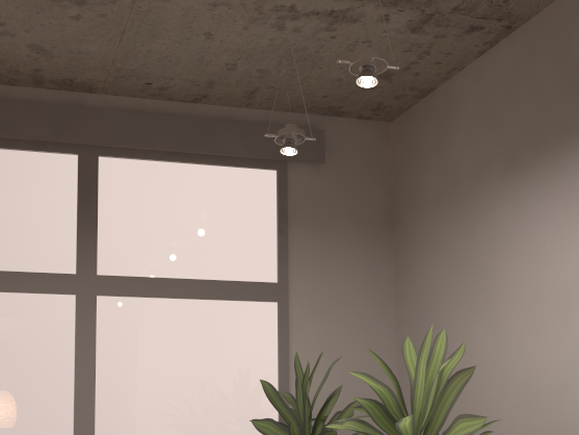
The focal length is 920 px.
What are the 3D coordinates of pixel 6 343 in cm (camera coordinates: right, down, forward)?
(-132, 58, 418)

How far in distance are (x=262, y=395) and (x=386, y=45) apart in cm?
176

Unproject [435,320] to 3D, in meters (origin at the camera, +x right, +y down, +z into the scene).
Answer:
(0.70, 0.50, 4.44)

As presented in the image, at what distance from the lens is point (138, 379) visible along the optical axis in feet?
14.2

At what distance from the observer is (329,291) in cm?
477

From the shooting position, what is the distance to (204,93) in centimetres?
462

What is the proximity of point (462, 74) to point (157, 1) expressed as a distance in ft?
4.96

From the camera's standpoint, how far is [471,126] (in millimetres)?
4275

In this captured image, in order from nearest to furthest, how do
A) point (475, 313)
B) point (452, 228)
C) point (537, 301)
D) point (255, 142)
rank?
point (537, 301), point (475, 313), point (452, 228), point (255, 142)

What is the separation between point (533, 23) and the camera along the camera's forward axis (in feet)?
12.7

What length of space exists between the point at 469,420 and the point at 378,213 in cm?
218

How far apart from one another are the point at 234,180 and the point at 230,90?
45cm

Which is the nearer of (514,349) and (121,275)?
(514,349)

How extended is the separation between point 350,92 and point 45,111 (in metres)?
1.49

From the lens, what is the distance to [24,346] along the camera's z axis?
4202mm

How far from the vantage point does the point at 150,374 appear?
4.36 meters

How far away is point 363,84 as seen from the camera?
10.7 ft

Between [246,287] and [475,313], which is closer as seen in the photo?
[475,313]

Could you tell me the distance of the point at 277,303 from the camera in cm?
466

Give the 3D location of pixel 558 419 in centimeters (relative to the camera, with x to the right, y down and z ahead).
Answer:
(102, 76, 346)

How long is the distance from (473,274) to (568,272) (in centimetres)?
69

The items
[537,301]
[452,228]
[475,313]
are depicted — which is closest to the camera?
[537,301]
